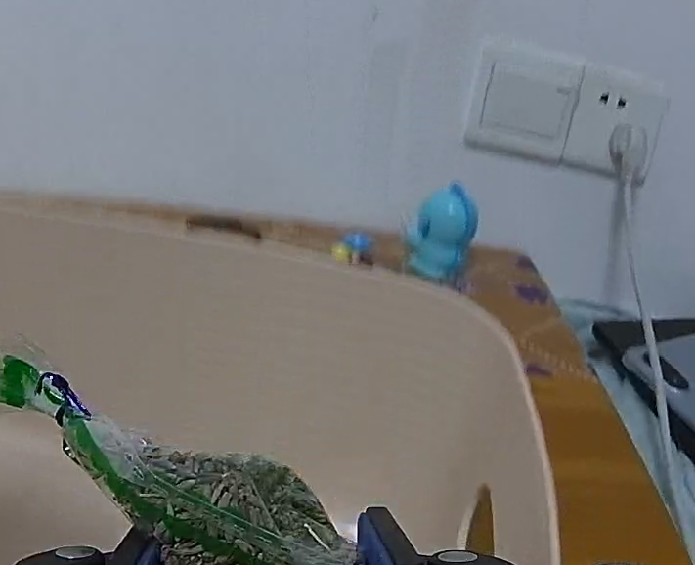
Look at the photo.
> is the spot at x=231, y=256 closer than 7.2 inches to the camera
no
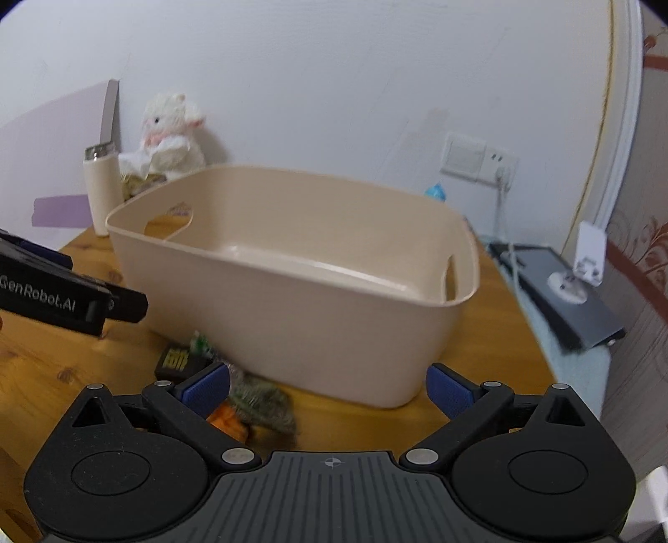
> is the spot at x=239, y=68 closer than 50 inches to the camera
yes
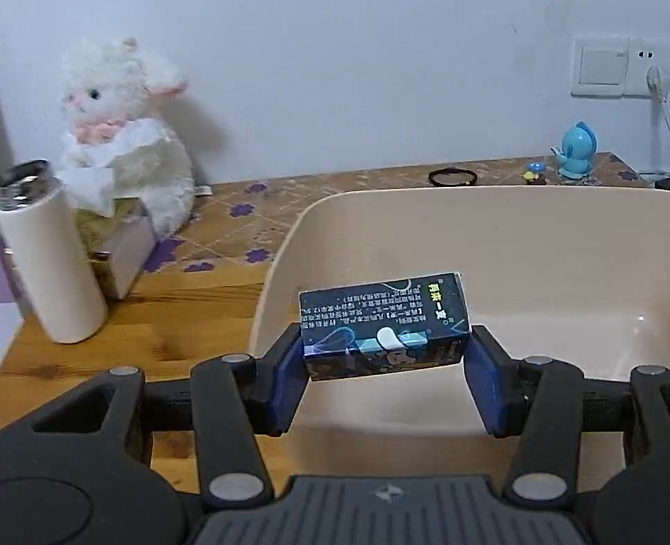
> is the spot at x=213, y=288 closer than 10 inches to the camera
no
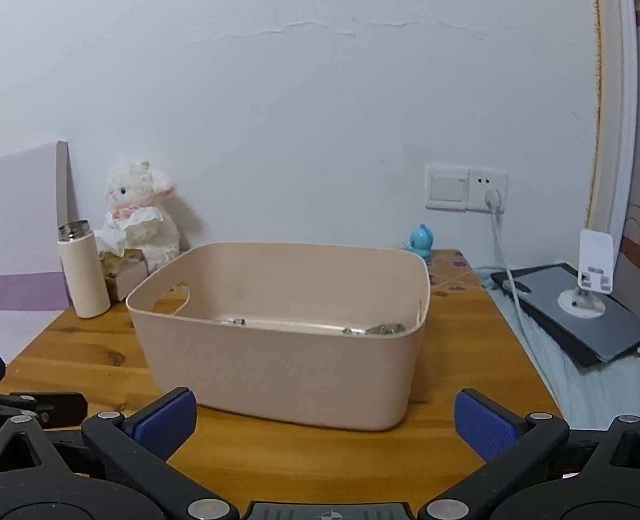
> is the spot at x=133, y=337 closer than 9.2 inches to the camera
no
